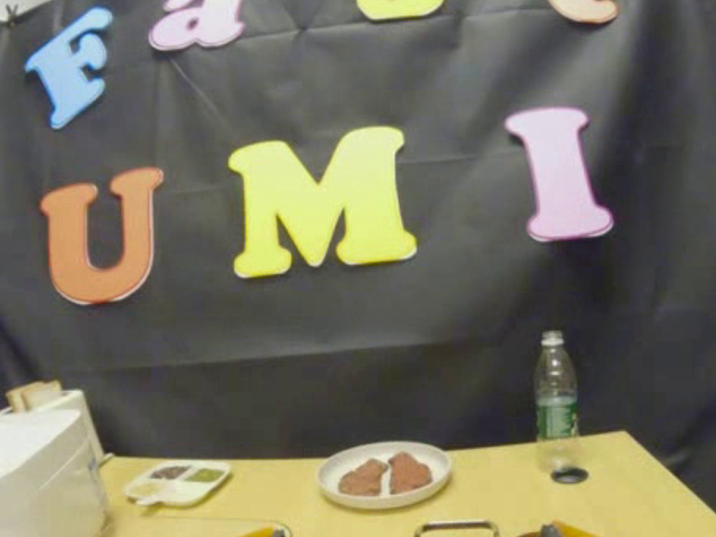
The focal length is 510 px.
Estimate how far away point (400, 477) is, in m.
0.721
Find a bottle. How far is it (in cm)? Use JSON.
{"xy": [553, 366], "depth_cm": 69.8}
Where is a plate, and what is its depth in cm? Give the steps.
Position in the image: (364, 452)
Edges: (318, 475), (450, 475)
Span in the image = 450 - 318 = 132 px
Real span ~ 20.3 cm
Depth = focal length * real span / span in the image = 510 * 20.3 / 132 = 78.4 cm
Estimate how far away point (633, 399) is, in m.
0.935
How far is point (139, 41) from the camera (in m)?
0.884
